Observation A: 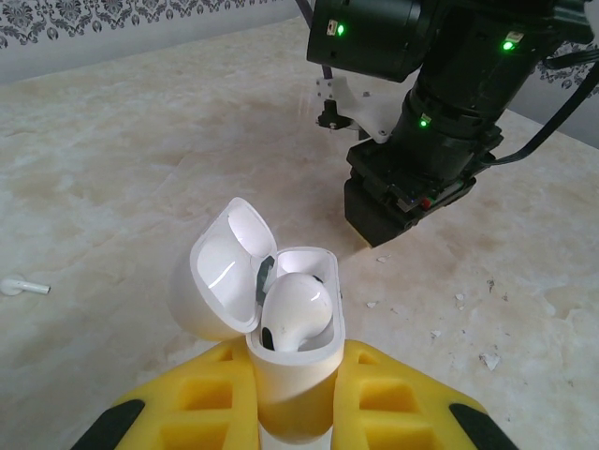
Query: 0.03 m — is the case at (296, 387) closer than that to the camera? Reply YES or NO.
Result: NO
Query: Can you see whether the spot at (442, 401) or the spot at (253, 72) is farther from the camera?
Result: The spot at (253, 72)
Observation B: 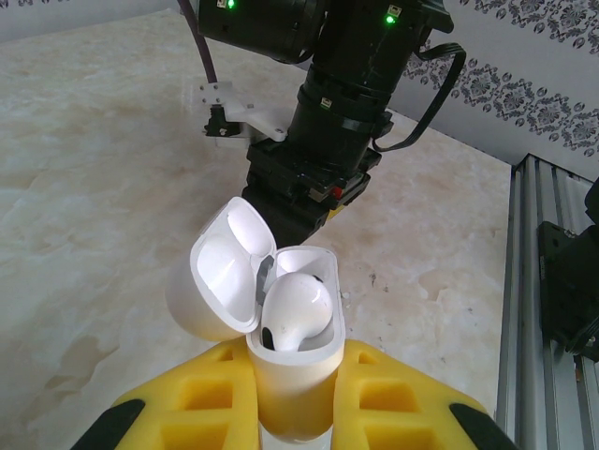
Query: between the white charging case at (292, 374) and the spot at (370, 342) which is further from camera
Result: The spot at (370, 342)
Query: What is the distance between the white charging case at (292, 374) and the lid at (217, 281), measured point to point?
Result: Around 0.025 m
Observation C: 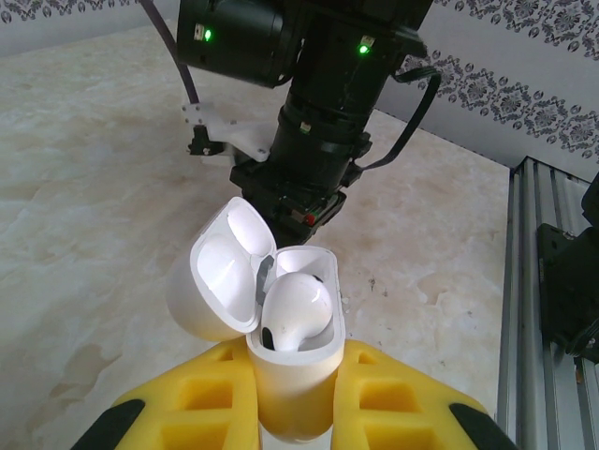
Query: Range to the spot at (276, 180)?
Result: Around 0.254 m
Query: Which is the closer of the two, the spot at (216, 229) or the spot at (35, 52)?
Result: The spot at (216, 229)
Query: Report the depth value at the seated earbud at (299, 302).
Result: Around 0.076 m
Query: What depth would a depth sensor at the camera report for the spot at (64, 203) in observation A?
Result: Around 0.333 m
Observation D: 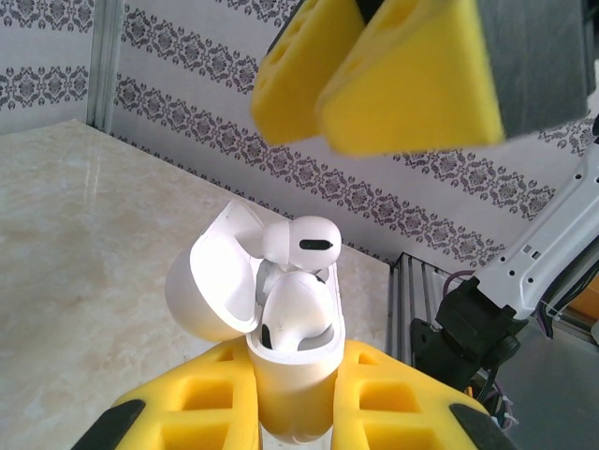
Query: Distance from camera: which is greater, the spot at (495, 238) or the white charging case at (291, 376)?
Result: The spot at (495, 238)
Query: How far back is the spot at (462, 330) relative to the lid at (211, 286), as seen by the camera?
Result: Around 0.345 m
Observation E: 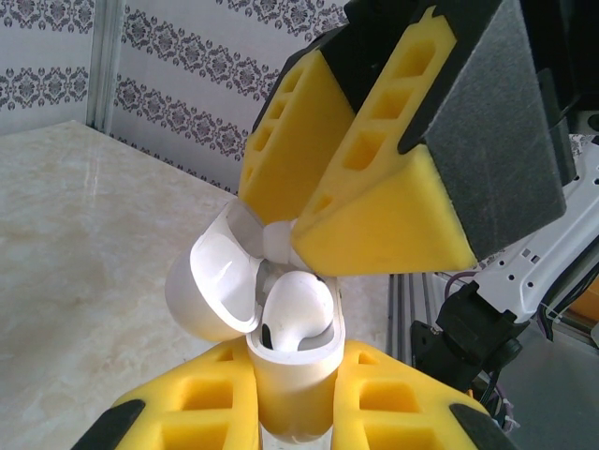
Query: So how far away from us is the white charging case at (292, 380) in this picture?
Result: Around 0.075 m
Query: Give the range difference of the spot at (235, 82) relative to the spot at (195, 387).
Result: Around 0.645 m
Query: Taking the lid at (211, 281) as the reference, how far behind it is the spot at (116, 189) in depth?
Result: Around 0.521 m
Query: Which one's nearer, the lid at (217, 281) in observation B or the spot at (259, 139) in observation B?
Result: The lid at (217, 281) in observation B
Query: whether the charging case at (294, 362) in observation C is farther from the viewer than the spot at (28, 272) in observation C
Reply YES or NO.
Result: NO
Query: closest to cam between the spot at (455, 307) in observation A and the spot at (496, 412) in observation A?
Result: The spot at (496, 412) in observation A
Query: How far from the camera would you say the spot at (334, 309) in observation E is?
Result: Around 0.086 m
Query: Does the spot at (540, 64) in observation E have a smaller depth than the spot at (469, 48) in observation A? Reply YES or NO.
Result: YES
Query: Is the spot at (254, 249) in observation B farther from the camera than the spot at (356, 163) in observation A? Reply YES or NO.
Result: NO
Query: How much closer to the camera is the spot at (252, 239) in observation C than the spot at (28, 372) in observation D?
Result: 0.213 m
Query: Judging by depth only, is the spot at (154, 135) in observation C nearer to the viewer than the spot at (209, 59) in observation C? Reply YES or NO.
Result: NO
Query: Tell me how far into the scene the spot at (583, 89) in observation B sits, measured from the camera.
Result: Around 0.566 m
